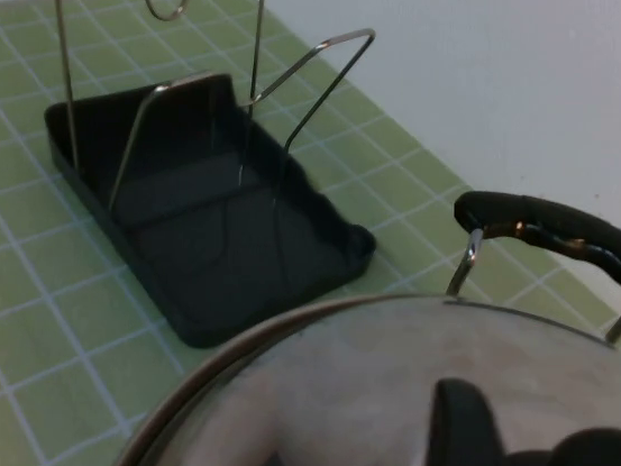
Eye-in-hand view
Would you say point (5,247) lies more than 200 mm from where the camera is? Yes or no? yes
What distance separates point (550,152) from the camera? 486 mm
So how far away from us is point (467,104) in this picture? 535 mm
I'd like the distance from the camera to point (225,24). 652 mm
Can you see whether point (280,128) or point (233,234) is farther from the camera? point (280,128)
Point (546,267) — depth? 491 mm
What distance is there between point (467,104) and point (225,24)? 254 mm
